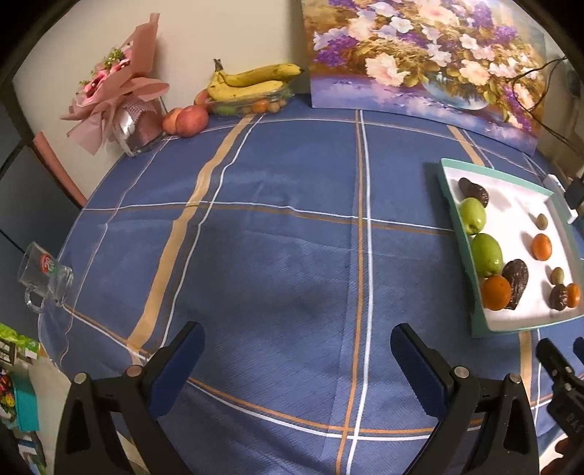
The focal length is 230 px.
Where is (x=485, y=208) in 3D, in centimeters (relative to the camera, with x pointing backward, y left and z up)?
(-21.1, -25.1, 6.4)

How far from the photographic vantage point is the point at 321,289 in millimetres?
203

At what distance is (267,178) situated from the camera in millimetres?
284

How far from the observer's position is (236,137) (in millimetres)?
355

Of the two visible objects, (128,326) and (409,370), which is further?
(128,326)

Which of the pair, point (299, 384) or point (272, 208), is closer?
point (299, 384)

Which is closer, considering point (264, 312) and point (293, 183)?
point (264, 312)

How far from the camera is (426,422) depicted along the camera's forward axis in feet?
0.418

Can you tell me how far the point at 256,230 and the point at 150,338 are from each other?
17.0 cm

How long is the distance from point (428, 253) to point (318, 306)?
5.09 inches

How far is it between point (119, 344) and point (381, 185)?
37.5 cm

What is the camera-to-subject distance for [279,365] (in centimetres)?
17.3

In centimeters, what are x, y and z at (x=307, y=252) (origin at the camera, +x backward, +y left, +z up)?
(-22.4, -1.3, 0.4)

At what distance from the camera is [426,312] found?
17.8 centimetres

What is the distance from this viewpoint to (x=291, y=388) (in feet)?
0.531

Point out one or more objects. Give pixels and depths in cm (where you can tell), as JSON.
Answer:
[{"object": "counter", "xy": [277, 234], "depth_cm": 23.9}, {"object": "flower painting", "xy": [423, 62]}]

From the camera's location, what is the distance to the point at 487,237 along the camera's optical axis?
16.7 centimetres

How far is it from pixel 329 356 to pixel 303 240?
0.384ft
